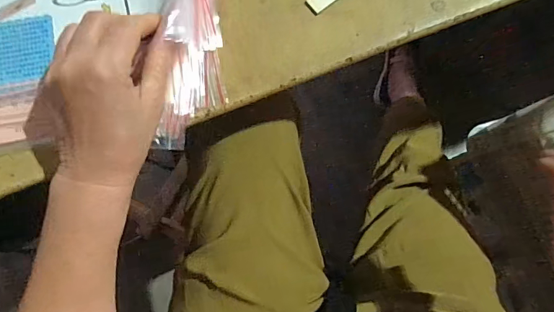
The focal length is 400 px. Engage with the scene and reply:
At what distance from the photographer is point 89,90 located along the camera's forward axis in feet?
0.86

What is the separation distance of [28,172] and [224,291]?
0.21 m

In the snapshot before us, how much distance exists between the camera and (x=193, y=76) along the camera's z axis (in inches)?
12.96

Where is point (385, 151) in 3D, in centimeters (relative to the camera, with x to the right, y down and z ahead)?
(20.8, -1.0, 76.6)

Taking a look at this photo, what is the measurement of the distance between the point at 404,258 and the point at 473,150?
0.959ft

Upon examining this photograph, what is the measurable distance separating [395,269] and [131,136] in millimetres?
369

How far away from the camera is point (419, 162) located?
25.89 inches

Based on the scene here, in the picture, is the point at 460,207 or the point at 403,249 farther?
the point at 460,207

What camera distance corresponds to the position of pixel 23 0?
1.120 feet

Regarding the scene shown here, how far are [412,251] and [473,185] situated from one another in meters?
0.28

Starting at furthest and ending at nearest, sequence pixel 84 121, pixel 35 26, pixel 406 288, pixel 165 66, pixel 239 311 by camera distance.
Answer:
pixel 406 288
pixel 239 311
pixel 35 26
pixel 165 66
pixel 84 121

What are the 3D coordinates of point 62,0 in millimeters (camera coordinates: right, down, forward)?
(-186, -134, 343)

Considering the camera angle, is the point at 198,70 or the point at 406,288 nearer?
the point at 198,70

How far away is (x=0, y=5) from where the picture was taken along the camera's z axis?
0.34m

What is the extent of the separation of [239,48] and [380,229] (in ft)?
1.18

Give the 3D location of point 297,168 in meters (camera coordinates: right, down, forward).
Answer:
(0.024, 0.014, 0.455)

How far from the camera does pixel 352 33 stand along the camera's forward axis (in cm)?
34.6

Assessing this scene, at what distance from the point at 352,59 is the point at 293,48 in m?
0.05

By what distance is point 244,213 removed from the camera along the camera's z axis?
0.40 m

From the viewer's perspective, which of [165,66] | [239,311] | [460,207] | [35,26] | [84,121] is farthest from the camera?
[460,207]

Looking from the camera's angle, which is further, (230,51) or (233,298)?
(233,298)

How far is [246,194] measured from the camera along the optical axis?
1.307 ft

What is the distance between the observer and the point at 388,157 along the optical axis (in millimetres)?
738
